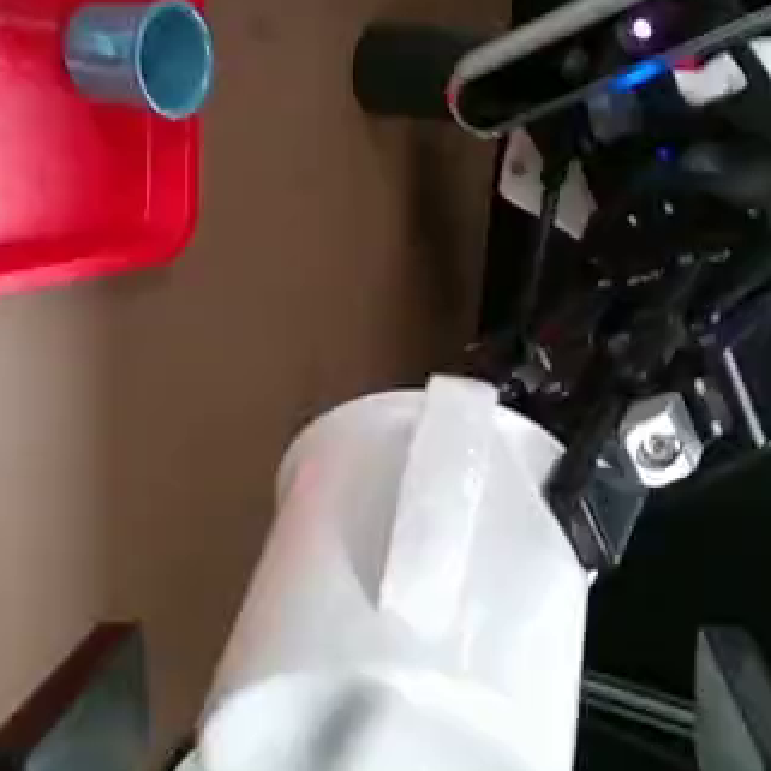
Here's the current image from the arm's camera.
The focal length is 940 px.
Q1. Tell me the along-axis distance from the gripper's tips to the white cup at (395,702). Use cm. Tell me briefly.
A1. Looks like 4.5 cm.

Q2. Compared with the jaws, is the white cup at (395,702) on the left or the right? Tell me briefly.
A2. Should be left.

